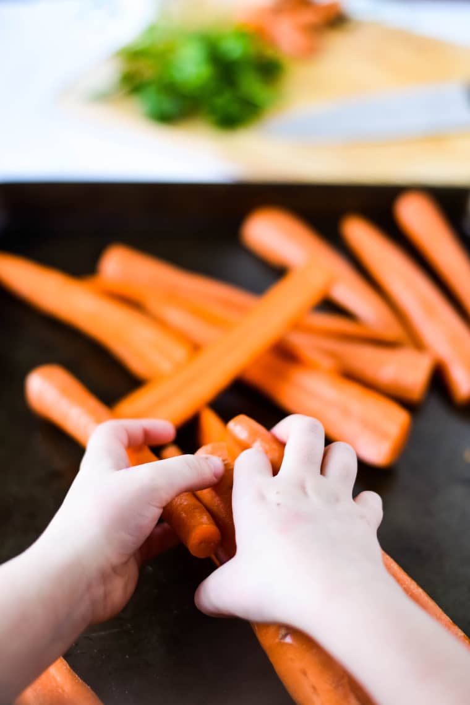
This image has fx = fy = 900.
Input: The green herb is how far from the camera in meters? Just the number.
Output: 0.610
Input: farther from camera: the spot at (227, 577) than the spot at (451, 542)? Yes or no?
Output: no
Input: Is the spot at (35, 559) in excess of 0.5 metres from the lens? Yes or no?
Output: no
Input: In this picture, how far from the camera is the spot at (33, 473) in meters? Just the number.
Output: 0.433
